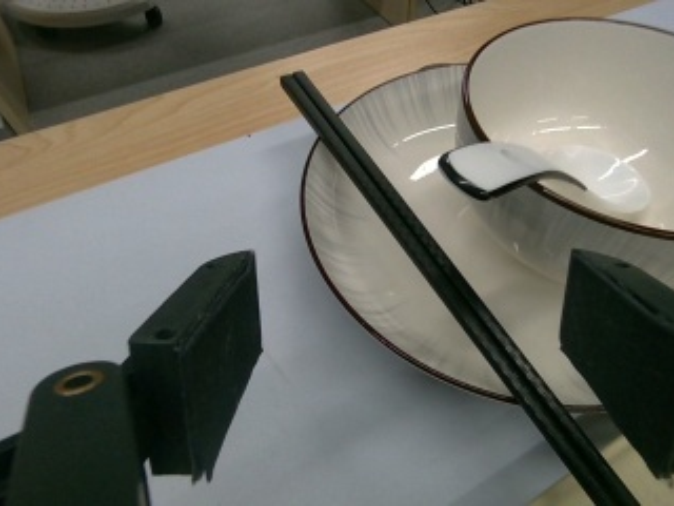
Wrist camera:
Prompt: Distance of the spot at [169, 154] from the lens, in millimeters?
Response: 280 mm.

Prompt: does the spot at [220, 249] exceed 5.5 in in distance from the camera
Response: Yes.

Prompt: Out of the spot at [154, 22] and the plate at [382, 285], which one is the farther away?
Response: The spot at [154, 22].

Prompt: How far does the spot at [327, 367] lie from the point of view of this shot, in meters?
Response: 0.17 m.

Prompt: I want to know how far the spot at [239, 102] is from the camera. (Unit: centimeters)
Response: 31 cm.

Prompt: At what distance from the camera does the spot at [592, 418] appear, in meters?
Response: 0.15 m.

